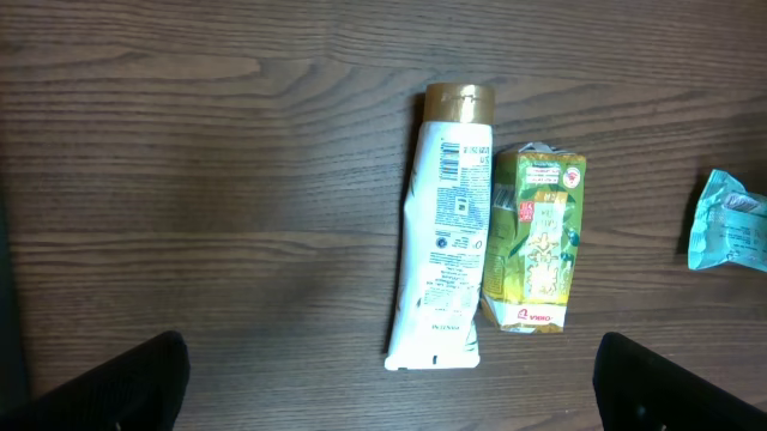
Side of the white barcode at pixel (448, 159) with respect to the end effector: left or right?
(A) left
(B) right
(B) right
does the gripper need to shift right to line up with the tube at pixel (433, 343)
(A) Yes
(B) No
(A) Yes
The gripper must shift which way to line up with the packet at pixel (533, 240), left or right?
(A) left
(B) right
(B) right
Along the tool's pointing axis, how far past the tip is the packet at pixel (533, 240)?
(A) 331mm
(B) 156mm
(B) 156mm
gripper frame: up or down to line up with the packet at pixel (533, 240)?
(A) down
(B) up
(A) down
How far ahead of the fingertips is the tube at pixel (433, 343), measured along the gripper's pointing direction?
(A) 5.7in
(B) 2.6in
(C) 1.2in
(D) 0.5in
(A) 5.7in
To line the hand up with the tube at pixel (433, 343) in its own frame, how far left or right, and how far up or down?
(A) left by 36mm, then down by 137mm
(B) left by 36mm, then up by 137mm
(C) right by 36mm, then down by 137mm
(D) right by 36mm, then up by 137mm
(C) right by 36mm, then down by 137mm
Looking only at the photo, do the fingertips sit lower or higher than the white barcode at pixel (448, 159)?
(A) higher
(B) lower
(B) lower
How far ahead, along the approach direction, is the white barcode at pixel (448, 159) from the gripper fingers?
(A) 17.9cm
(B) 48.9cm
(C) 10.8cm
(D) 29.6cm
(A) 17.9cm
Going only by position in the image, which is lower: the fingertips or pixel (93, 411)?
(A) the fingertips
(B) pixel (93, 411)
(B) pixel (93, 411)
